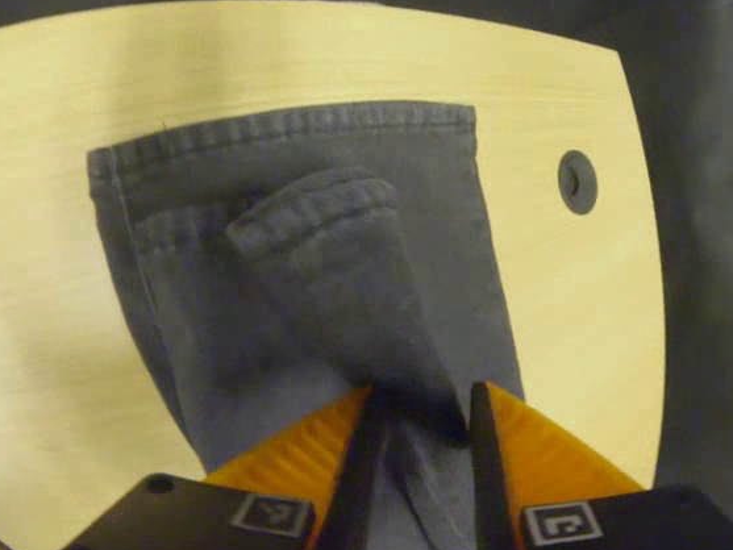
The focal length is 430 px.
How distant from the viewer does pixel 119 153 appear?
5.12 inches

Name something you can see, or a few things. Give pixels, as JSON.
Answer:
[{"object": "jeans", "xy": [323, 262]}]

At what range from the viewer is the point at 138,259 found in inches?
5.54

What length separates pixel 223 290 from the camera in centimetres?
14.2

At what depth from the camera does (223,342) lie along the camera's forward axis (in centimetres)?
14.5

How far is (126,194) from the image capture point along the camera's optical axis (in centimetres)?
13.4

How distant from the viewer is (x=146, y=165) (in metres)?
0.132

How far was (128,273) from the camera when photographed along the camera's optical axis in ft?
0.473

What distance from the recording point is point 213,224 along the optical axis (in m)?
0.140

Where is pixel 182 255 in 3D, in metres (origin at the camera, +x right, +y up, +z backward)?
(-0.065, 0.006, -0.138)
